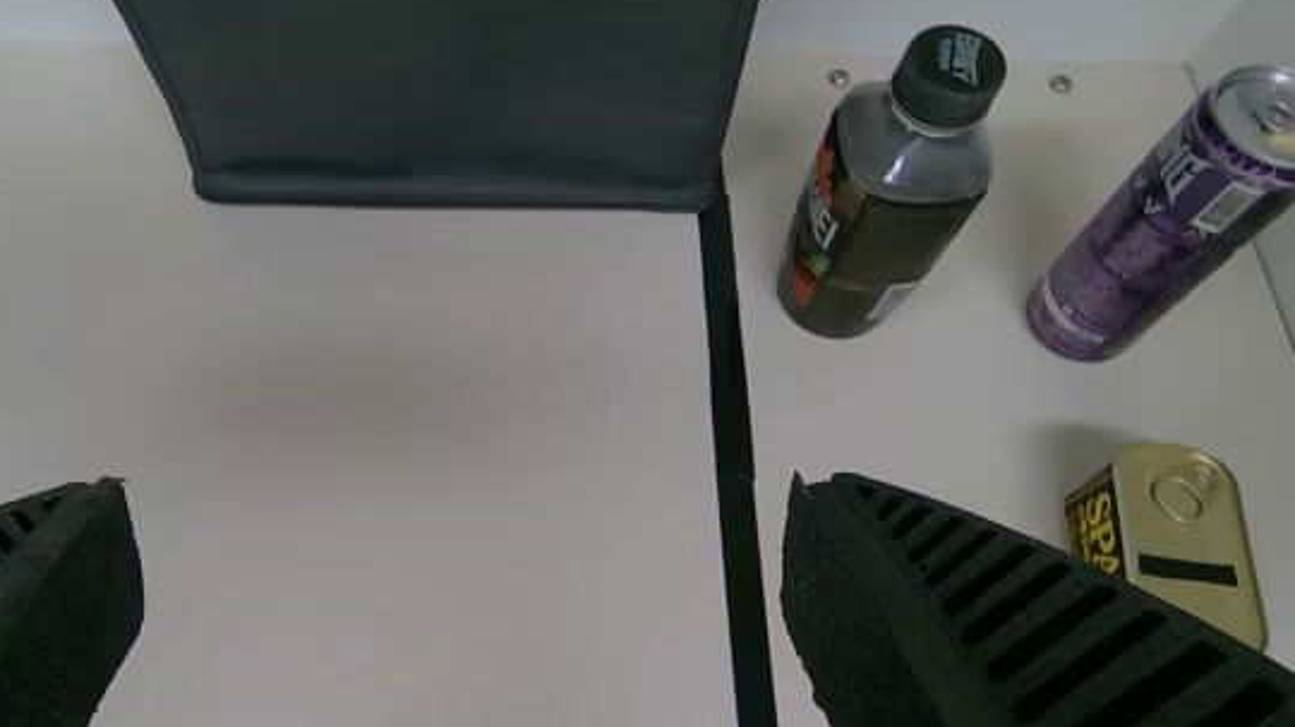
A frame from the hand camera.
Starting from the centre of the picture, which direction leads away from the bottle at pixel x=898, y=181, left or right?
Left

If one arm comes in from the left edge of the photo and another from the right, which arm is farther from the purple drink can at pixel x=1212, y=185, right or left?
Left

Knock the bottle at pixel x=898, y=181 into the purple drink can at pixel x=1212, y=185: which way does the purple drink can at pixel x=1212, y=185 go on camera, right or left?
Right

